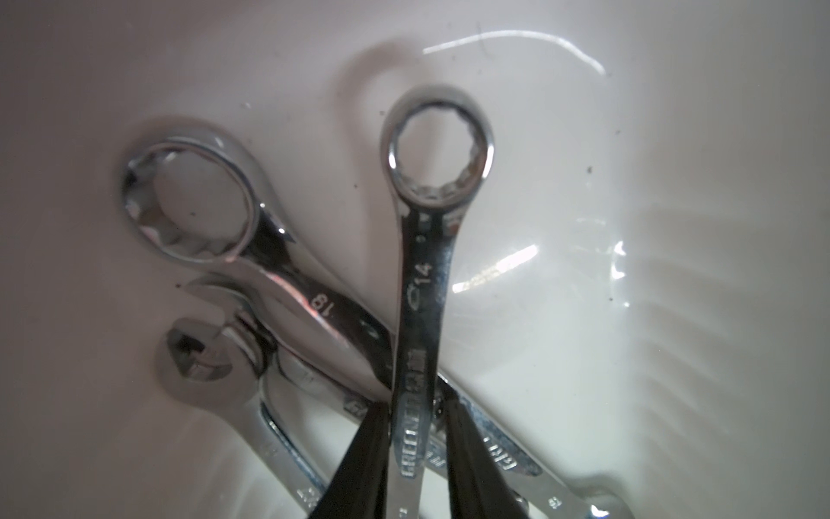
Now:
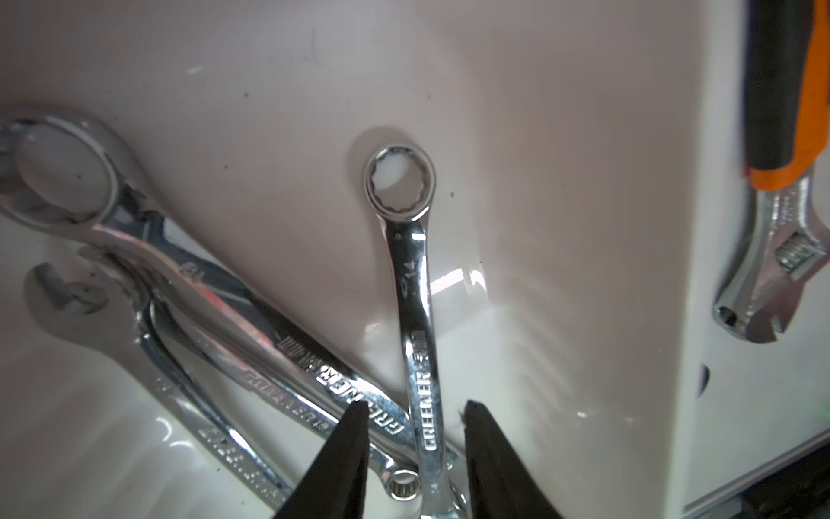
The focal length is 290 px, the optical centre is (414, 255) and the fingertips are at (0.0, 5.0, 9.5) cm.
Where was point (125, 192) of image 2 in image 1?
[260, 219]
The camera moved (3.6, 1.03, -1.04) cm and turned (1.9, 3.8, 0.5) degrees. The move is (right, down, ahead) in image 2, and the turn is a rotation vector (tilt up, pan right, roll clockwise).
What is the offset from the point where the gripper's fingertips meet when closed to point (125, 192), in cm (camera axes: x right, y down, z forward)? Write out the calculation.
Same point in image 1: (260, 219)
Lens distortion: small
Corrected for the turn = (260, 219) rotated by (-1.9, -3.8, -0.5) degrees = (235, 229)
Disparity in x = 235 - 125 = 110 px
Pixels from centre = 235 - 414 = -179 px
Depth = (focal length · move right - pixels from centre · move ahead) / disparity = (290 · 3.6 - (-179) · (-1.04)) / 110 = (1044 - 186.16) / 110 = 857.84 / 110 = 7.8 cm
Right of the camera = (x - centre x) · depth / focal length = (125 - 414) · 7.8 / 290 = -7.8 cm
Down from the camera = (y - centre y) · depth / focal length = (192 - 255) · 7.8 / 290 = -1.7 cm
From the fingertips = (right, down, depth) - fingertips = (-7.8, -1.7, 7.8) - (0.0, 5.0, 9.5) = (-7.8, -6.7, -1.7) cm
Would closing now pinch that exact spot? no
